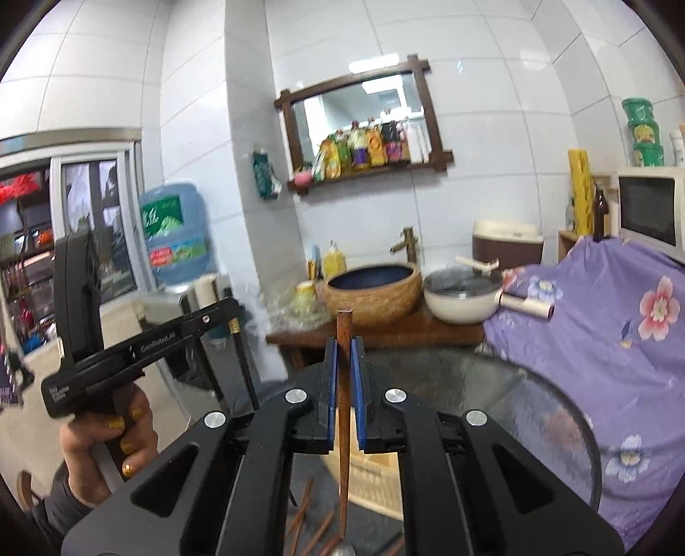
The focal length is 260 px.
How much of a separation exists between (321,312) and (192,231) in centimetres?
59.9

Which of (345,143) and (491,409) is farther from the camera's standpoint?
(345,143)

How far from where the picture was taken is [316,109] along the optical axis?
1124 millimetres

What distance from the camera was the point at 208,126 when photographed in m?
0.873

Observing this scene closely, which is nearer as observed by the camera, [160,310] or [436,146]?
[160,310]

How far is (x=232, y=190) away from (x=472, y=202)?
3.299 ft

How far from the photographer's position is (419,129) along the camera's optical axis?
97.2cm

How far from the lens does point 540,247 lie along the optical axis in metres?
0.789

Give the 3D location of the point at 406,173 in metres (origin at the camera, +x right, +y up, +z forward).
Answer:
(0.288, 0.455, 1.088)

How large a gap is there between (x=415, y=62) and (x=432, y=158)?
1.622 feet

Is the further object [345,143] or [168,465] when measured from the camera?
[345,143]

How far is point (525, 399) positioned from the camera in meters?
0.407

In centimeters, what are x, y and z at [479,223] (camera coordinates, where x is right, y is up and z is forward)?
(53.2, 20.5, 90.7)

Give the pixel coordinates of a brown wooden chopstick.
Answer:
(344,428)

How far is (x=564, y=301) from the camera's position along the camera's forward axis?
22.00 inches

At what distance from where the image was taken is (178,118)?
0.914 m

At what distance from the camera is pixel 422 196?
3.599 ft

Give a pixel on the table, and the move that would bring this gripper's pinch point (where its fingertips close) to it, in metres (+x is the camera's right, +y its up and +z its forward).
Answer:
(535,411), offset (0.383, -0.232, 0.235)

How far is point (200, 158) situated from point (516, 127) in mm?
1400

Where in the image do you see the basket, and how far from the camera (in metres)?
(377, 483), 0.243 metres
